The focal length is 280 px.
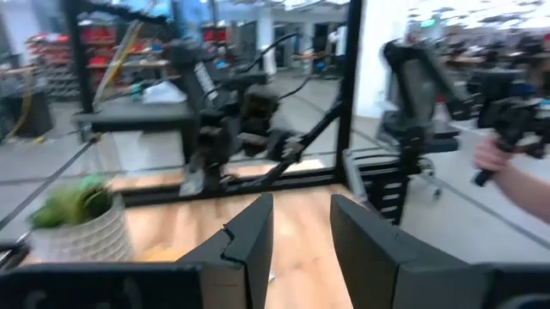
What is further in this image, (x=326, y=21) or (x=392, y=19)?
(x=326, y=21)

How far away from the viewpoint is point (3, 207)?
7.482ft

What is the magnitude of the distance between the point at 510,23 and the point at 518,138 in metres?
4.998

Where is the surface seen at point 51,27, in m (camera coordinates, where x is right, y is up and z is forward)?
(-3.085, 1.787, 3.769)

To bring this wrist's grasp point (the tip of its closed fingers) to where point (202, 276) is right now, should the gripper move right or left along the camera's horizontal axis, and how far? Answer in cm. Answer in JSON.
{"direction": "left", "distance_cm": 1.9}

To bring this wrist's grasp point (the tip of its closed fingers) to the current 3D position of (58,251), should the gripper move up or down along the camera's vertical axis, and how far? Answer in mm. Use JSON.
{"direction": "down", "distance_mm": 124}

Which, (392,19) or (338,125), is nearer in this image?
(338,125)

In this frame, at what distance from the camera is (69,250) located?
42.0 cm

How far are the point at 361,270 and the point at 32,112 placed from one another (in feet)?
15.037

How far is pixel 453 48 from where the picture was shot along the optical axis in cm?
437.4

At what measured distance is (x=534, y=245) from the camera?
184.5cm

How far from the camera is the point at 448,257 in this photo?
0.200 feet

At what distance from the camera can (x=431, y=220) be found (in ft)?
6.881

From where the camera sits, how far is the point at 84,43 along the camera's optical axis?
0.840 meters

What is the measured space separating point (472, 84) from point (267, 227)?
811mm

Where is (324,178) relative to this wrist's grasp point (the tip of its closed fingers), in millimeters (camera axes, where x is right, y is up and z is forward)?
(128, -42, 709)

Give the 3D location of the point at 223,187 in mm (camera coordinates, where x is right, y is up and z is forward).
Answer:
(-142, -80, 742)

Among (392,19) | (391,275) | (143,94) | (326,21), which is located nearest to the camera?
(391,275)

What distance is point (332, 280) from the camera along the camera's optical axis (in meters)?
0.489

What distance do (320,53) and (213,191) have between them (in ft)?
15.174

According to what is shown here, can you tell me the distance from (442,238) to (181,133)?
6.139 ft

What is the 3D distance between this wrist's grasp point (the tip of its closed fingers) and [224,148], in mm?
363

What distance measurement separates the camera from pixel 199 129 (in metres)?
0.462

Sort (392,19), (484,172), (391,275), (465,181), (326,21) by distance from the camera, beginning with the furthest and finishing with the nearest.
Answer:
(326,21) → (392,19) → (465,181) → (484,172) → (391,275)

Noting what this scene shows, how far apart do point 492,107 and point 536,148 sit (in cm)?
12.3

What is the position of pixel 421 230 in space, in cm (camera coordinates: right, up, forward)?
(103.7, -52.6, 199.0)

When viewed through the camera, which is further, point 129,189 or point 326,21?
point 326,21
